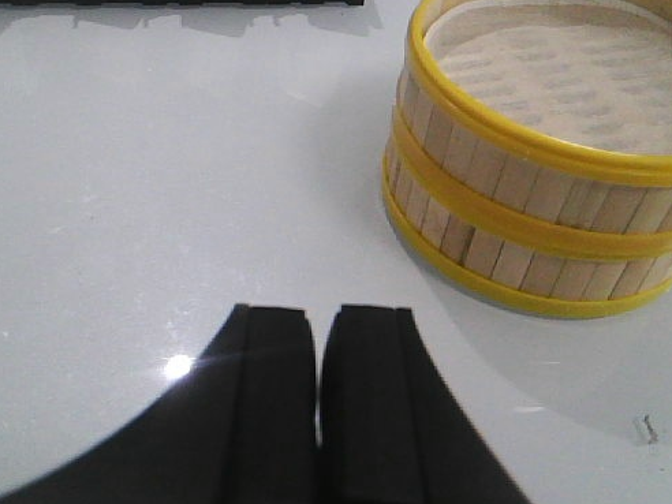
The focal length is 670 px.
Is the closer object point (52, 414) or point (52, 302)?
point (52, 414)

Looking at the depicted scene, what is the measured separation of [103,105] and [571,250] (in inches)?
14.41

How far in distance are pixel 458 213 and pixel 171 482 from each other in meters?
0.343

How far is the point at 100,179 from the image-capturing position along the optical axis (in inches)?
18.39

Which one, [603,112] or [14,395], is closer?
[14,395]

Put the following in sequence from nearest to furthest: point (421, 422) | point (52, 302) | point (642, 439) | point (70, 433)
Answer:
1. point (421, 422)
2. point (70, 433)
3. point (642, 439)
4. point (52, 302)

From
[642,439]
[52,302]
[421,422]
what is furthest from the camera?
[52,302]

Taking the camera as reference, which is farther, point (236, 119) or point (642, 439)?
point (236, 119)

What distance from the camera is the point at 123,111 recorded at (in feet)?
1.709

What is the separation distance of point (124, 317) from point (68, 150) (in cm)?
16.0

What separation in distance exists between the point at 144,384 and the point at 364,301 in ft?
0.453

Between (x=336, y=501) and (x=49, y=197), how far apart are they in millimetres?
430

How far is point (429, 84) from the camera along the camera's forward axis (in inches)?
14.57

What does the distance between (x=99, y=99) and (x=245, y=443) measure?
503 millimetres

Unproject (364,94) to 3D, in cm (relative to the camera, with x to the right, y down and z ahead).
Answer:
(2.4, -13.3, 56.2)

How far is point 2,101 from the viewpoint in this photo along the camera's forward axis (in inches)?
20.27

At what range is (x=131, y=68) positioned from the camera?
1.835 ft

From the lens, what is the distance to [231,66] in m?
0.574

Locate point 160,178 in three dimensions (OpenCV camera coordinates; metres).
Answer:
(-0.125, -0.053, 0.473)

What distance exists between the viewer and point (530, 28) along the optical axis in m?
0.474

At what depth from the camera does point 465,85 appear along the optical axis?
1.375 feet

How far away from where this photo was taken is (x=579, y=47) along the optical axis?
46.2cm

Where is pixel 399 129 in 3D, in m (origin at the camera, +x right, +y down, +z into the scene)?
(0.041, -0.079, 0.425)
